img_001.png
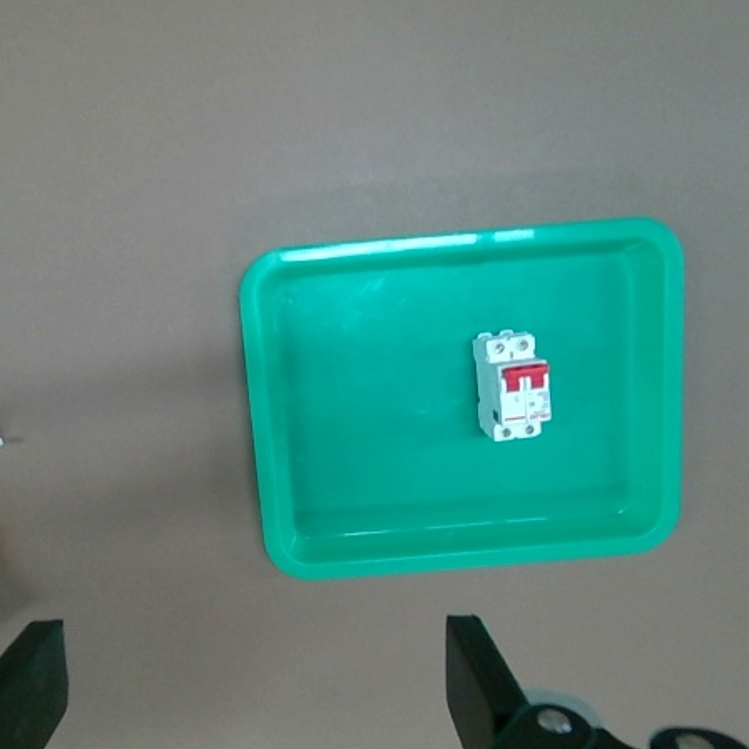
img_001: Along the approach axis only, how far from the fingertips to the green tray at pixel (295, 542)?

35.8cm

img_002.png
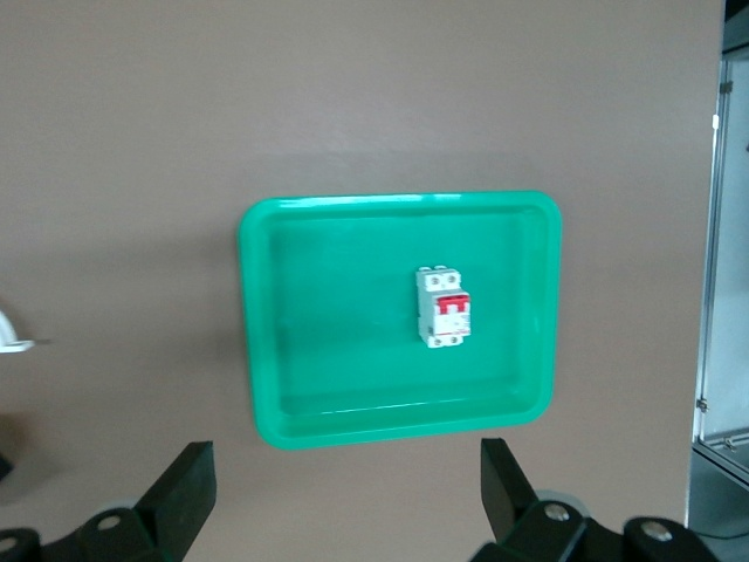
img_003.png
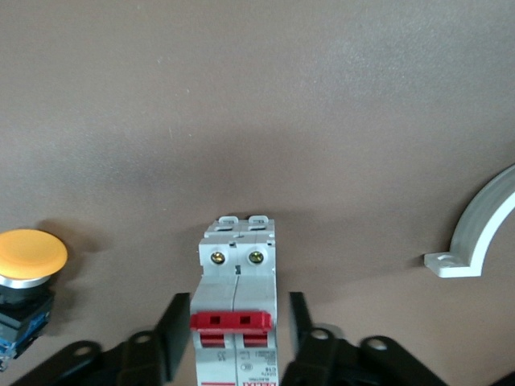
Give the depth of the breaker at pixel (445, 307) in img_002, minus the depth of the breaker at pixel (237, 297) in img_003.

30.2cm

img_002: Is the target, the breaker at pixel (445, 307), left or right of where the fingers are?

right

